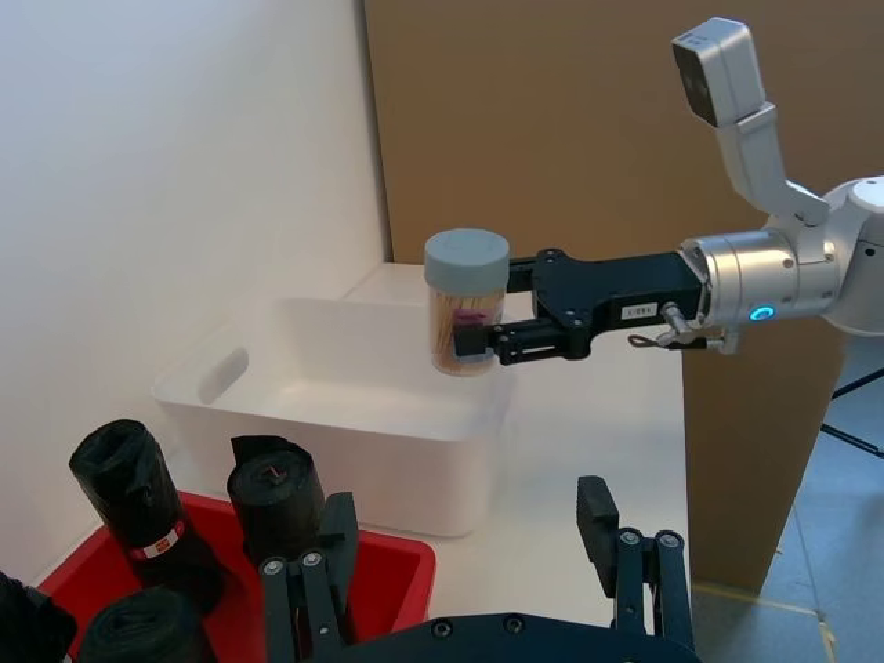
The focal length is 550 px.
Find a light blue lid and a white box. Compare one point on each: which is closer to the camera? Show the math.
Light blue lid: at (464, 258), depth: about 30.8 cm
White box: at (339, 379), depth: about 62.3 cm
Comparison: 30.8 < 62.3
Answer: light blue lid
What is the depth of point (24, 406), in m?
0.41
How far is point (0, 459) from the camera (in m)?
0.40
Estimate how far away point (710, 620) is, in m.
1.06
